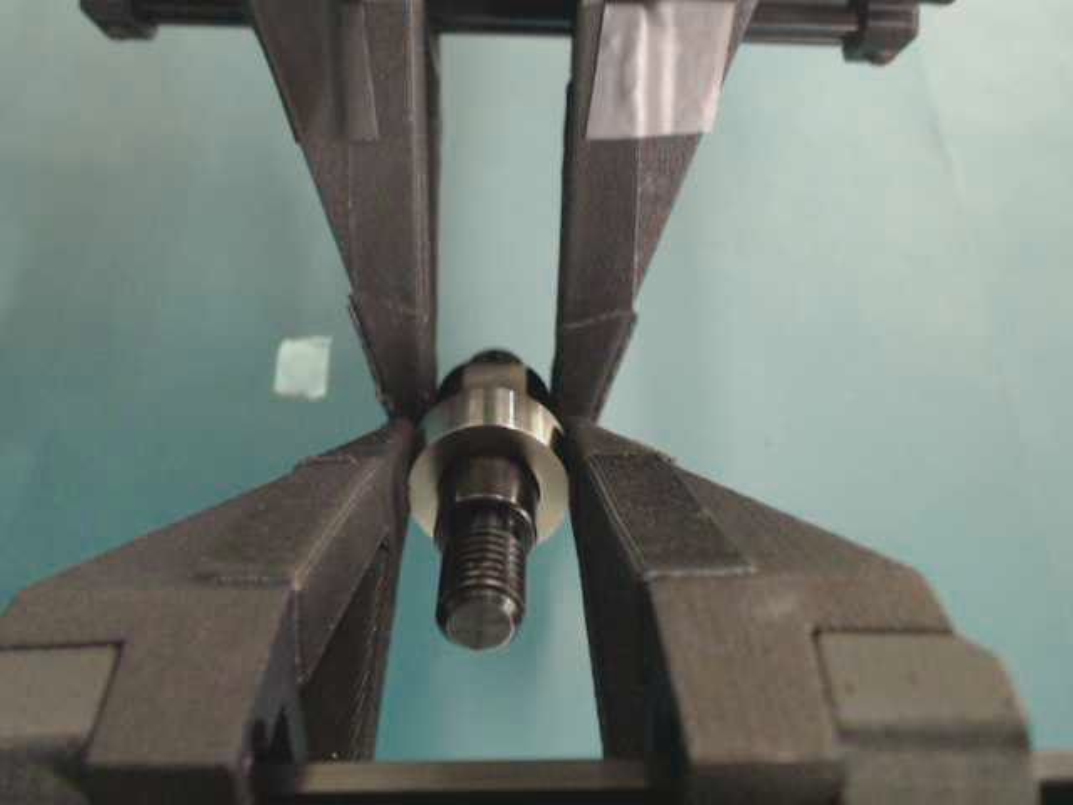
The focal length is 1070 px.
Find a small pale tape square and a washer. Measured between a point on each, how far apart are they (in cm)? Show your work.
Small pale tape square: pixel (302, 366), depth ~ 20.5 cm
Washer: pixel (485, 441), depth ~ 15.1 cm
Offset in the image plane ~ 3.9 cm
Depth offset = 20.5 - 15.1 = 5.4 cm
Total distance = sqrt(offset in the image plane**2 + depth offset**2) = sqrt(3.9**2 + 5.4**2) = 6.7 cm
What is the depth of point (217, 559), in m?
0.09
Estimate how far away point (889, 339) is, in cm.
23.7
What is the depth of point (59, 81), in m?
0.23
